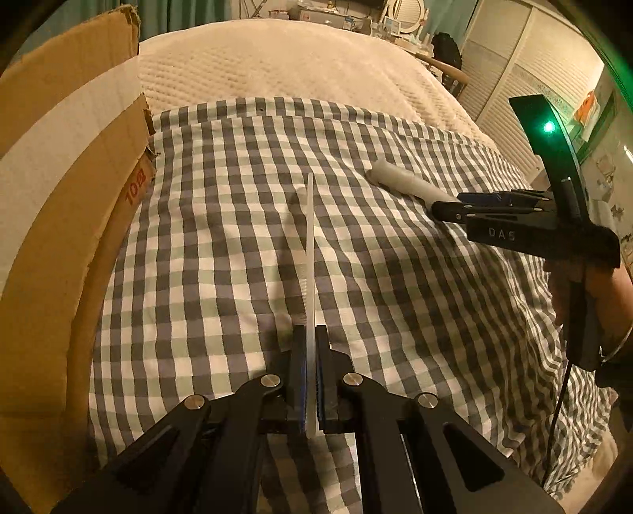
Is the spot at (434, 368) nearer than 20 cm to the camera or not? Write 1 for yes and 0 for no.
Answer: 1
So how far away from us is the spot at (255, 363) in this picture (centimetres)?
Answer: 10.9 cm
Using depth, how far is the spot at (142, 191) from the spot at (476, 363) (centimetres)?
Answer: 26.9 cm
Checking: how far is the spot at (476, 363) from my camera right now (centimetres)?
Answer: 12.9 cm
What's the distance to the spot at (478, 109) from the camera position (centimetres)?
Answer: 144.9 cm
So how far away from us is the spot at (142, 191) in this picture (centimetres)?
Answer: 14.4 cm
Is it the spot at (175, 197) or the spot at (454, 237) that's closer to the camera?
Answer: the spot at (175, 197)
